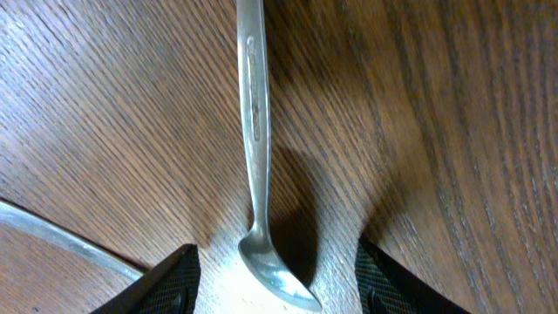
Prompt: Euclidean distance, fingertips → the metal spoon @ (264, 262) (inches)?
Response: 0.3 inches

